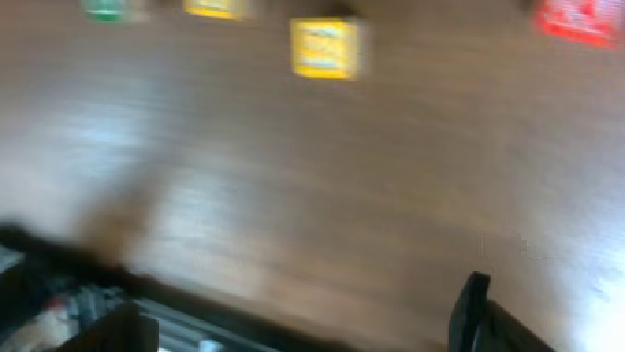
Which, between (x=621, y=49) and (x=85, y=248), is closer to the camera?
(x=621, y=49)

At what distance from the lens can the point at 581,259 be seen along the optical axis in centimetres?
27.7

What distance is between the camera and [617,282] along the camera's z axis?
27.5 centimetres

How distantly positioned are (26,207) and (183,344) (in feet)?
0.783

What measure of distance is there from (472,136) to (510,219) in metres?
0.058

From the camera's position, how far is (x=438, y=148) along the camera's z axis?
0.282 m

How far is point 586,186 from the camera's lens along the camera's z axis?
261 millimetres

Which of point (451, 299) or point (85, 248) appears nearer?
point (451, 299)

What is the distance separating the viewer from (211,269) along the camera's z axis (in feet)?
1.304

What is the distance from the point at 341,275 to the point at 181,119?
175 millimetres

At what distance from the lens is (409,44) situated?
10.37 inches

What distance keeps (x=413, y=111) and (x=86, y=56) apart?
0.888 feet

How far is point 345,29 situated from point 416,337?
232 mm

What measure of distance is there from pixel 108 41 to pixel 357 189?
229mm

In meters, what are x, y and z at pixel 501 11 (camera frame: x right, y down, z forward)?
(0.100, -0.087, 0.241)

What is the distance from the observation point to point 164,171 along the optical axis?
1.227 ft

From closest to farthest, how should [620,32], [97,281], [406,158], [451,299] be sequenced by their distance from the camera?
[620,32], [406,158], [451,299], [97,281]

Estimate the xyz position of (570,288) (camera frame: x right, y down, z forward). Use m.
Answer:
(0.159, 0.069, 0.287)

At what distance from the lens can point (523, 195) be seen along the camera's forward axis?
275mm

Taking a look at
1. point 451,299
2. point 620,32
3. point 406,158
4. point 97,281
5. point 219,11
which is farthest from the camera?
point 97,281

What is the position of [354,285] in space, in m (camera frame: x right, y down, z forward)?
(0.032, 0.084, 0.346)

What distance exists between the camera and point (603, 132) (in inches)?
9.72

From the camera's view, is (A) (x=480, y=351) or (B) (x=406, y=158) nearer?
(A) (x=480, y=351)
